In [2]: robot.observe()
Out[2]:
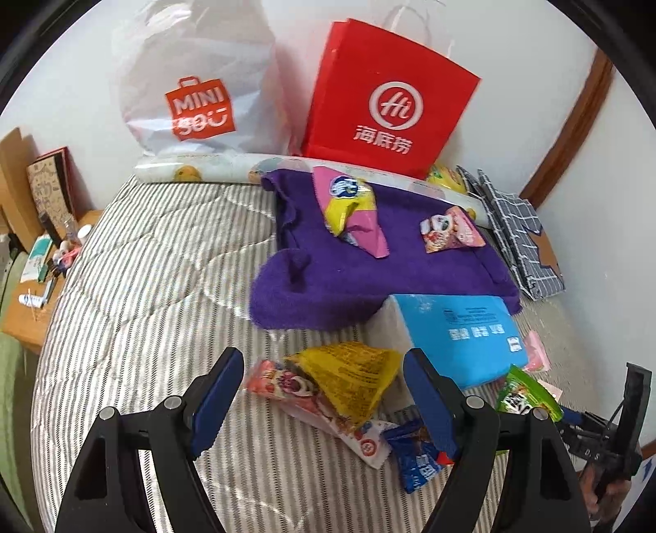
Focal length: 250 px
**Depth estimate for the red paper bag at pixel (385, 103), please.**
30 centimeters

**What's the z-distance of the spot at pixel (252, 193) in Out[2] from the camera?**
32 centimeters

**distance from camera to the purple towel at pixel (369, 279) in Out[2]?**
27 centimeters

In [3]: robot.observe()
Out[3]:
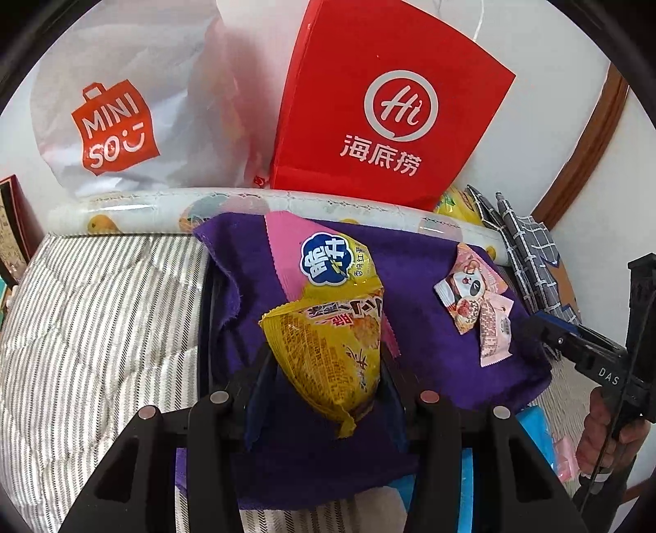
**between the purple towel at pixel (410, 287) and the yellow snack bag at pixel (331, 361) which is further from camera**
the purple towel

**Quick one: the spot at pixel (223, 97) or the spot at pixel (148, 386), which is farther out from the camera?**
the spot at pixel (223, 97)

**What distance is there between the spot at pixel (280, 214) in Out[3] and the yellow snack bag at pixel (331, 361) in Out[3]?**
13 centimeters

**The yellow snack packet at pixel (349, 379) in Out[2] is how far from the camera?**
15 centimeters

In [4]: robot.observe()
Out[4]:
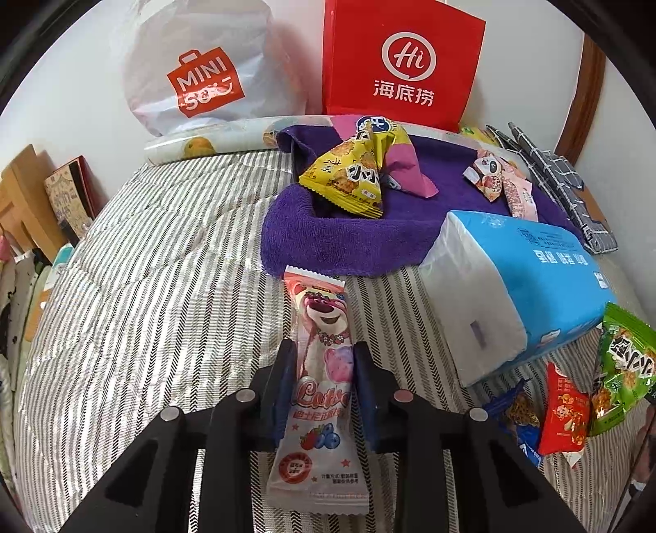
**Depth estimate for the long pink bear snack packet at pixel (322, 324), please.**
11 centimeters

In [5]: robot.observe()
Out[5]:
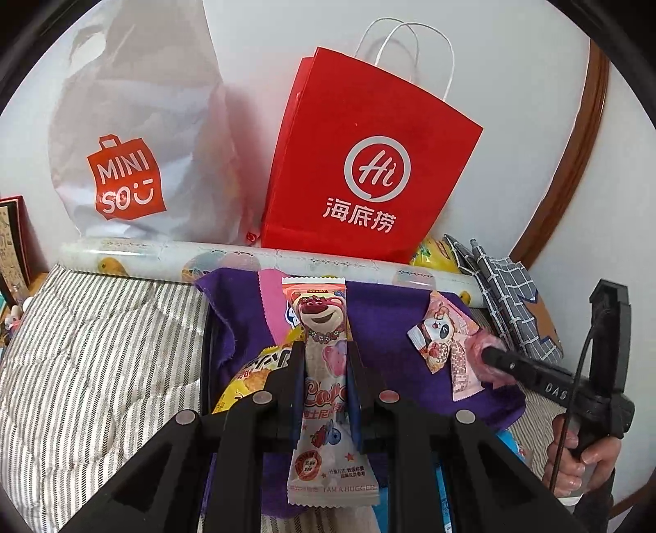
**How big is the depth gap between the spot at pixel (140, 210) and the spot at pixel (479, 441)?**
15 centimeters

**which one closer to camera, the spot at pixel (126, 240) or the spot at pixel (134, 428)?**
the spot at pixel (134, 428)

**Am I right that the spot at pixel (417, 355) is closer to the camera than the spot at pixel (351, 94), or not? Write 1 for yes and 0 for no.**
0

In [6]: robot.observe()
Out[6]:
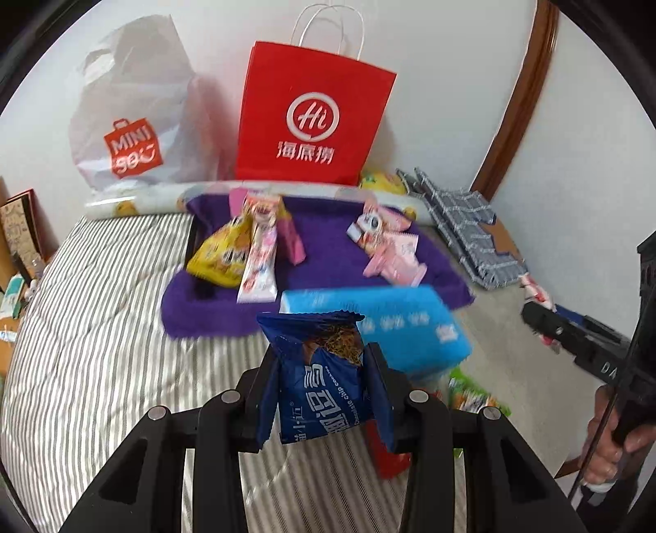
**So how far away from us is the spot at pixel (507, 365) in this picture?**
26 centimeters

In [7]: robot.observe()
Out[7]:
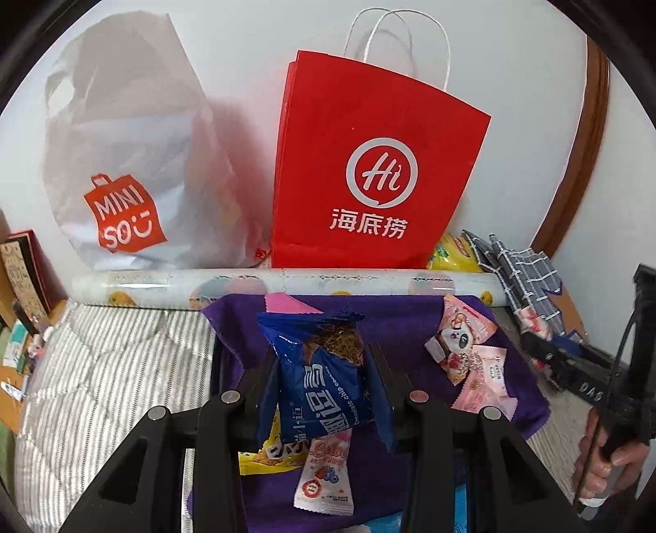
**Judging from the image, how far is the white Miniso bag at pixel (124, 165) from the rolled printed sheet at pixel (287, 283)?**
20 centimeters

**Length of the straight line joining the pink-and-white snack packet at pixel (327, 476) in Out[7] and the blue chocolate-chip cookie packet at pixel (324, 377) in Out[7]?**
8 centimeters

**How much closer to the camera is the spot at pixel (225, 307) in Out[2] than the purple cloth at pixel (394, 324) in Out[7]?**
7 centimeters

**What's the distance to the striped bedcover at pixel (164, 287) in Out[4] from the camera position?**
15 centimeters

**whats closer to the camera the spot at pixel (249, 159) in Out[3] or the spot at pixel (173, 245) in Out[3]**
the spot at pixel (173, 245) in Out[3]

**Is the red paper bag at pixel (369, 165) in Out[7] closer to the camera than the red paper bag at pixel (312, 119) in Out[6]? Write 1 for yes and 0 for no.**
1

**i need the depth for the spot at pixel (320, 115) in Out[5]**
22 centimeters

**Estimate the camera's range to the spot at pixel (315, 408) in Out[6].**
10 centimeters

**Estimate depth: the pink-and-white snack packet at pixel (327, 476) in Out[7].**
12 centimeters

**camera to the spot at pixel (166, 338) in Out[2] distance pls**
18 centimeters

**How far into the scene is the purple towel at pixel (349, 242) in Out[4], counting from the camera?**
14 centimeters

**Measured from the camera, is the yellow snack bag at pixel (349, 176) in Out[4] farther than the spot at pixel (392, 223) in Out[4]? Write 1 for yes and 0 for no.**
1

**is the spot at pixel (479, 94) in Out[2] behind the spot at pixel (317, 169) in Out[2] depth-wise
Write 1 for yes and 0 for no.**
1

